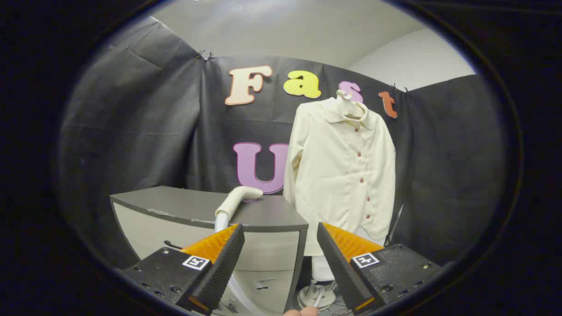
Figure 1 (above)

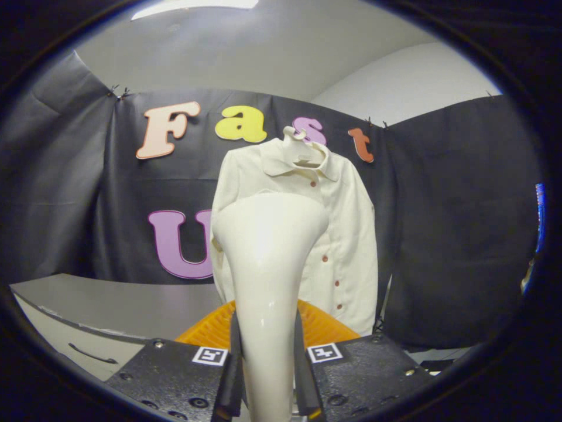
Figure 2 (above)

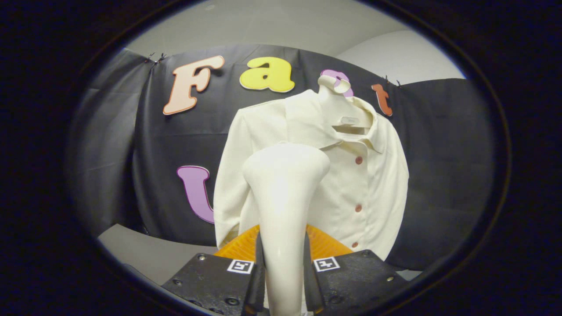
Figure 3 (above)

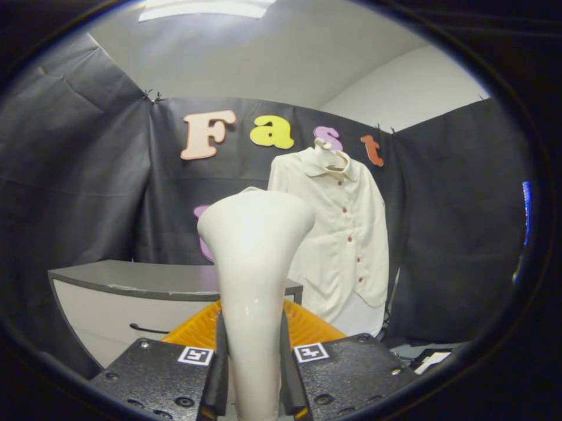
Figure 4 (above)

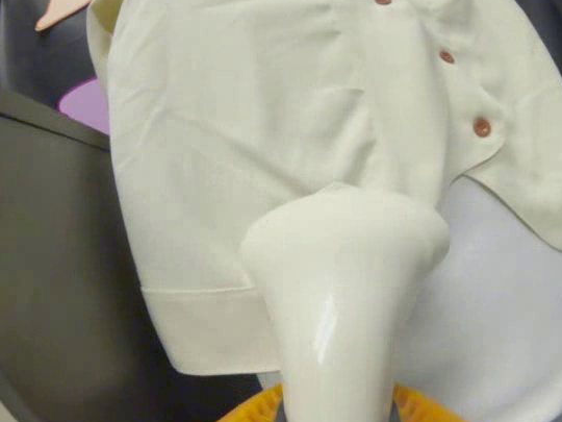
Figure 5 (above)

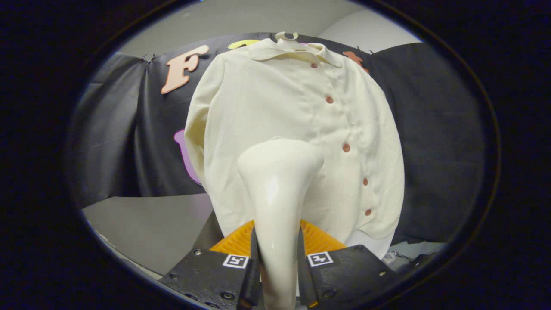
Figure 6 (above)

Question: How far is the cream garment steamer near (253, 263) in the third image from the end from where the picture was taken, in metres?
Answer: The distance from the camera to the cream garment steamer near (253, 263) in the third image from the end comes out to 0.112 m.

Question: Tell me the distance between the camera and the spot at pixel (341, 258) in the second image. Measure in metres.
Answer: From where the picture was taken, the spot at pixel (341, 258) in the second image is about 0.422 m away.

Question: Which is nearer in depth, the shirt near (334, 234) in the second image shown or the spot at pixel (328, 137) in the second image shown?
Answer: Between the shirt near (334, 234) in the second image shown and the spot at pixel (328, 137) in the second image shown, the one more in the foreground is the shirt near (334, 234) in the second image shown.

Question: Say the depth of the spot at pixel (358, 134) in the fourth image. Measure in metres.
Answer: The spot at pixel (358, 134) in the fourth image lies at roughly 1.154 m from the camera.

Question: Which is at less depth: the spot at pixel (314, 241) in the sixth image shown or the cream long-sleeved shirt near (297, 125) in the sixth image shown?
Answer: Between the spot at pixel (314, 241) in the sixth image shown and the cream long-sleeved shirt near (297, 125) in the sixth image shown, the lens is nearest to the spot at pixel (314, 241) in the sixth image shown.

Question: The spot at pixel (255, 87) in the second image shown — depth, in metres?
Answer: In camera coordinates, the spot at pixel (255, 87) in the second image shown has a depth of 1.820 m.

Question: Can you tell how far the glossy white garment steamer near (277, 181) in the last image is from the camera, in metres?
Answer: Relative to the camera, the glossy white garment steamer near (277, 181) in the last image sits at a depth of 0.121 m.

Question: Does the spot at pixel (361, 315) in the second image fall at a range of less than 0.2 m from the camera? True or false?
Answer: False

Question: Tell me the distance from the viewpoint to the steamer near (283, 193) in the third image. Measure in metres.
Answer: The camera depth at the steamer near (283, 193) in the third image is 0.118 m.

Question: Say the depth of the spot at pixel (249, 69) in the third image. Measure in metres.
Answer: The spot at pixel (249, 69) in the third image appears at a camera distance of 0.472 m.

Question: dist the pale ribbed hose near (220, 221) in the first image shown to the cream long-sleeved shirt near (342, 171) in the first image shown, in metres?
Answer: Going straight from the pale ribbed hose near (220, 221) in the first image shown to the cream long-sleeved shirt near (342, 171) in the first image shown covers 0.367 m.

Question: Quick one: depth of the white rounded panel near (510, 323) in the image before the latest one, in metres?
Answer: Looking through the camera, the white rounded panel near (510, 323) in the image before the latest one is about 0.200 m away.

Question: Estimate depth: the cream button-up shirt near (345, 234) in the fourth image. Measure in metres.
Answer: From where the picture was taken, the cream button-up shirt near (345, 234) in the fourth image is about 0.534 m away.

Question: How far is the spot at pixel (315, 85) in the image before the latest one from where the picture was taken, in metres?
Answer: The depth of the spot at pixel (315, 85) in the image before the latest one is 0.218 m.

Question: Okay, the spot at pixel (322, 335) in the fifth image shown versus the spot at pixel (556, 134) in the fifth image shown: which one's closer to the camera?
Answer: Between the spot at pixel (322, 335) in the fifth image shown and the spot at pixel (556, 134) in the fifth image shown, the lens is nearest to the spot at pixel (322, 335) in the fifth image shown.

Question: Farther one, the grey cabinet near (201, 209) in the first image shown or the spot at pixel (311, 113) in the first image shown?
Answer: Of the pair the grey cabinet near (201, 209) in the first image shown and the spot at pixel (311, 113) in the first image shown, the one farther out is the spot at pixel (311, 113) in the first image shown.

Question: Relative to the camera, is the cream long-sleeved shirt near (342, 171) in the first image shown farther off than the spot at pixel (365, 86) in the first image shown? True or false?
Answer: False

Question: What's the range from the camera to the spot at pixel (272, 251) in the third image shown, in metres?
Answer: The camera depth at the spot at pixel (272, 251) in the third image shown is 0.094 m.

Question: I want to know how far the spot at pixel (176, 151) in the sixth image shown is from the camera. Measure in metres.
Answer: The camera depth at the spot at pixel (176, 151) in the sixth image shown is 0.483 m.

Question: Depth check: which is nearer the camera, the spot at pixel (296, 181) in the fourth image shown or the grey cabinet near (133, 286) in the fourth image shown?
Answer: Looking at the spot at pixel (296, 181) in the fourth image shown and the grey cabinet near (133, 286) in the fourth image shown, the camera sits closer to the grey cabinet near (133, 286) in the fourth image shown.

